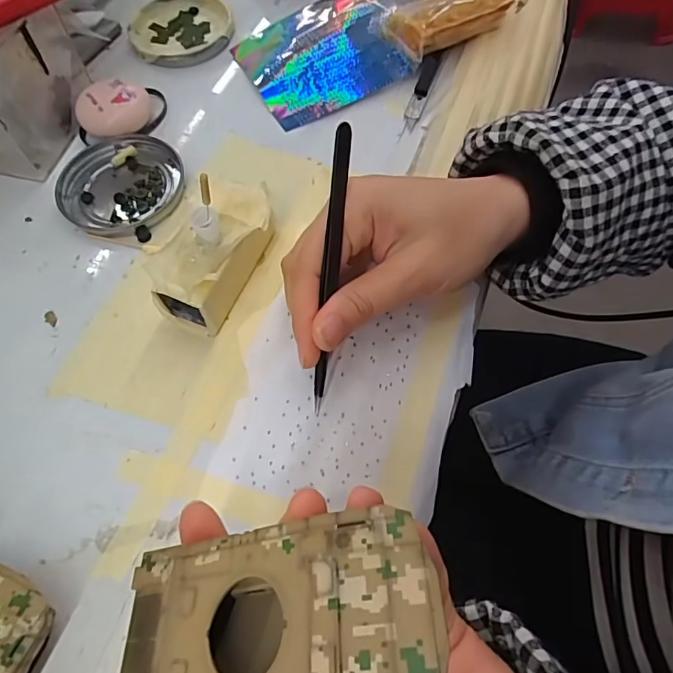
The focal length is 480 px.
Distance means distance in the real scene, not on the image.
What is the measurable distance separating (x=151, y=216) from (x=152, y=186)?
0.98 inches

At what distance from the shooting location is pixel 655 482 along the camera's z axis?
0.765 feet

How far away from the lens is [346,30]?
36.0 centimetres

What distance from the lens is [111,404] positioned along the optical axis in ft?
0.82

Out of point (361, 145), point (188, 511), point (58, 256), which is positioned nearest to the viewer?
point (188, 511)

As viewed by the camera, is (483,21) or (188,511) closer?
(188,511)

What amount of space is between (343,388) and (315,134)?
0.611 ft

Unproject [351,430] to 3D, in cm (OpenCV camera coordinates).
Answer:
(0.7, 4.7, 23.9)

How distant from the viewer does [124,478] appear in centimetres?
23.2

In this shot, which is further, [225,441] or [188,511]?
[225,441]

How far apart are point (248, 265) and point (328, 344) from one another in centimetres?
10.3

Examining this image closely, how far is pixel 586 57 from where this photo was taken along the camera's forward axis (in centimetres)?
147.1

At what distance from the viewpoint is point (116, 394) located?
25.1 cm

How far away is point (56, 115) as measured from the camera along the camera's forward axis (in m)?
0.32

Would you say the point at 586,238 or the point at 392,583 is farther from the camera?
the point at 586,238

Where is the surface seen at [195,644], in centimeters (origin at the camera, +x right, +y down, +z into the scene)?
(-3.9, 8.5, 13.2)

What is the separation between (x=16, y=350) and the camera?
26.5cm

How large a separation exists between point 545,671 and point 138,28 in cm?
48.2

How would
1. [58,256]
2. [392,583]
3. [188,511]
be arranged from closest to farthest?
[392,583] → [188,511] → [58,256]

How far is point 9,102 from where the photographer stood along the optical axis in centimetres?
28.9

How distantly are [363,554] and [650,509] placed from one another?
173 millimetres

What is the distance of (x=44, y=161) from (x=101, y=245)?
89 mm

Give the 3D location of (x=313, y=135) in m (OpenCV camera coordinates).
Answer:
(-0.016, -0.139, 0.331)
